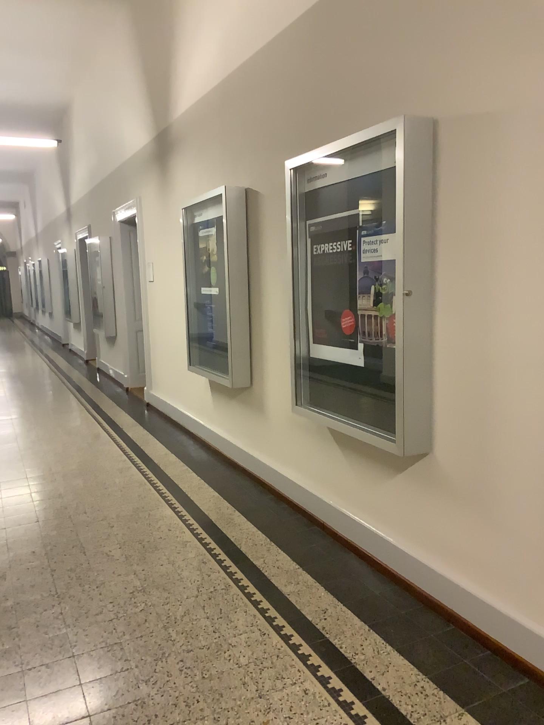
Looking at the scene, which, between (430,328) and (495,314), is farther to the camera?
(430,328)

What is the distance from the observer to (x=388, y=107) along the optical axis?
9.30 feet

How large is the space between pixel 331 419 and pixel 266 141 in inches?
75.9

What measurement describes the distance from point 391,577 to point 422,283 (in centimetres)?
151

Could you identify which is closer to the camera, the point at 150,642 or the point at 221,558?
the point at 150,642

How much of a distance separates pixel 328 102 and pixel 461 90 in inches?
40.8

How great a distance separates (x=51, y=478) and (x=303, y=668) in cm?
300

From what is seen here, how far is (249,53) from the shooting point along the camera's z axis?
4.19 meters

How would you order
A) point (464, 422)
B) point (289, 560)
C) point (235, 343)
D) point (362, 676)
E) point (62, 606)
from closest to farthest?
point (362, 676) → point (464, 422) → point (62, 606) → point (289, 560) → point (235, 343)

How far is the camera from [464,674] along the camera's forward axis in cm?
232

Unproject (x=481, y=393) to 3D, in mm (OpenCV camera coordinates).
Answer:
(862, 160, 2465)

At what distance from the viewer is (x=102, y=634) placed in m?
2.65

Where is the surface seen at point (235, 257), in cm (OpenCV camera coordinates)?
(-27, -73, 454)

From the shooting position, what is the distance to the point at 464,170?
2.43 metres

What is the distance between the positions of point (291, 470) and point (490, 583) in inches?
68.4

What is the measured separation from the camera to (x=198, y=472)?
4.90 m

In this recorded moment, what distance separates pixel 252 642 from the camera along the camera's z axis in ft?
8.38

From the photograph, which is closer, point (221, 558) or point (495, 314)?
point (495, 314)

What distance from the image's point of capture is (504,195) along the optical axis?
2254mm

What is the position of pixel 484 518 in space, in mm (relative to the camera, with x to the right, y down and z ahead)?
(884, 678, 2494)

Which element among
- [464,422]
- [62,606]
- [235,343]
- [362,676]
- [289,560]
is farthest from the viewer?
[235,343]

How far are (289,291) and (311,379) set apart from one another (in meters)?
0.55

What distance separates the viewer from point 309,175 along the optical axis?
3385mm
